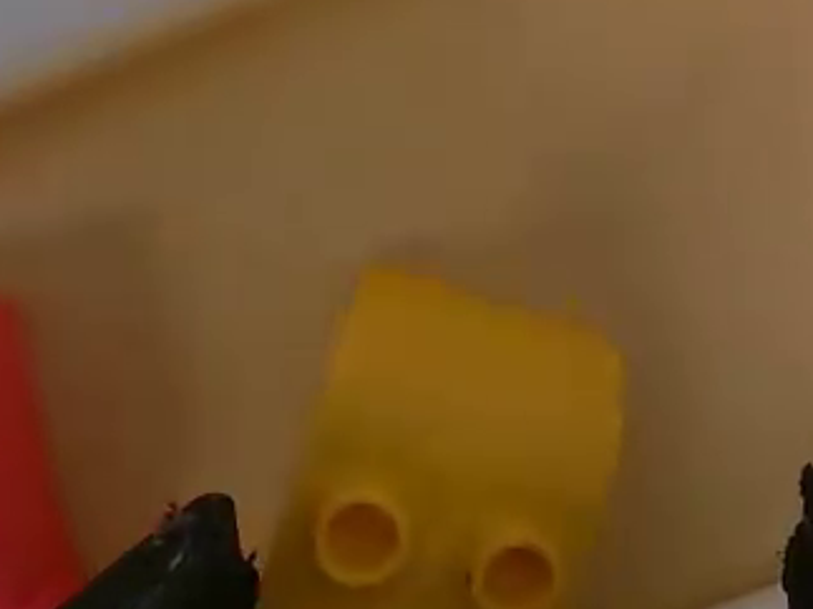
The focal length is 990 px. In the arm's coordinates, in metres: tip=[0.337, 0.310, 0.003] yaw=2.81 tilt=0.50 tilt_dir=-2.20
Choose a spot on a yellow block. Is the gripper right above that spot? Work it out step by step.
Yellow block: at (436, 444)
Where the gripper would land: (509, 547)
Gap right in the picture ~ -0.007 m
Gap up in the picture ~ 0.009 m
Picture right, in the arm's axes = (cos(yaw), sin(yaw)) = (cos(2.81), sin(2.81)) = (-0.946, 0.326)
Picture up, in the arm's axes = (-sin(yaw), cos(yaw)) = (-0.326, -0.946)
Move = gap right * picture right + gap up * picture up = -0.007 * (-0.946, 0.326) + 0.009 * (-0.326, -0.946) = (0.004, -0.011) m
New position = tip + move = (0.337, 0.310) + (0.004, -0.011) = (0.341, 0.299) m
Distance to move = sqrt(0.004**2 + (-0.011)**2) = 0.012 m
Lined up (within 0.02 m)? 0.012 < 0.02, so yes
